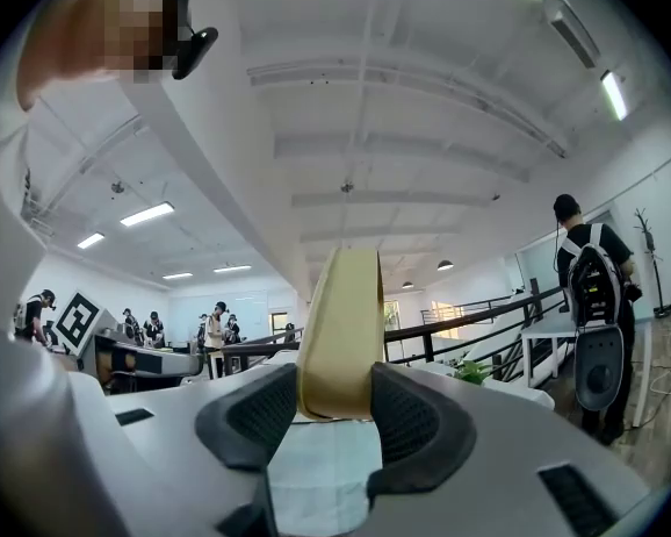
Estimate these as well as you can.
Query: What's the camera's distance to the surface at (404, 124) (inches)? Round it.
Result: Close to 85 in.
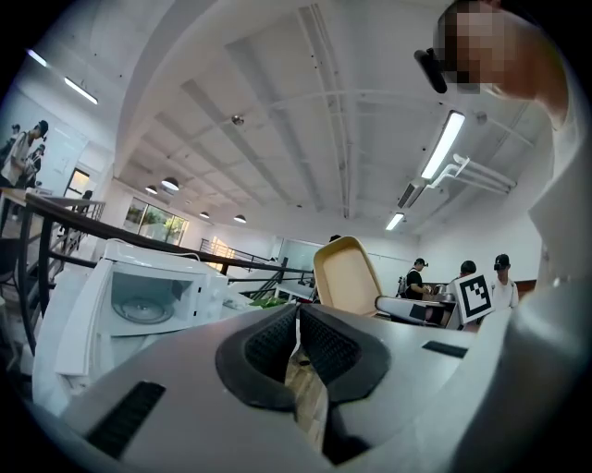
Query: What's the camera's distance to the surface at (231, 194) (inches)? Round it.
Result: Close to 244 in.
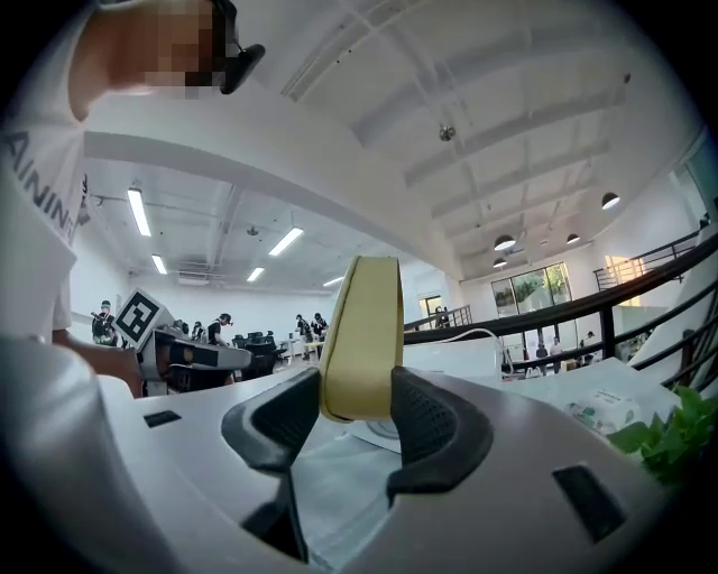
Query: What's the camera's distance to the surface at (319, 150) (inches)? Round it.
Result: Close to 56 in.
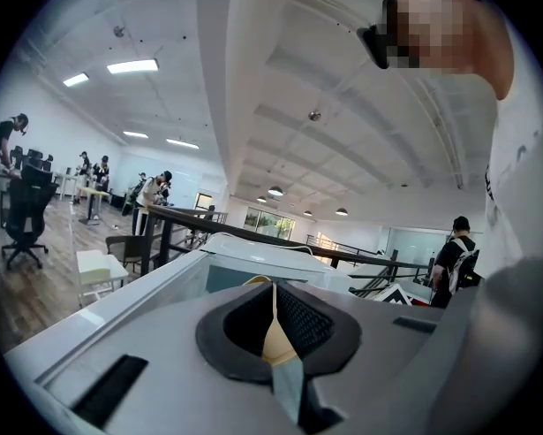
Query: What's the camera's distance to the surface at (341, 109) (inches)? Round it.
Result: Close to 82 in.
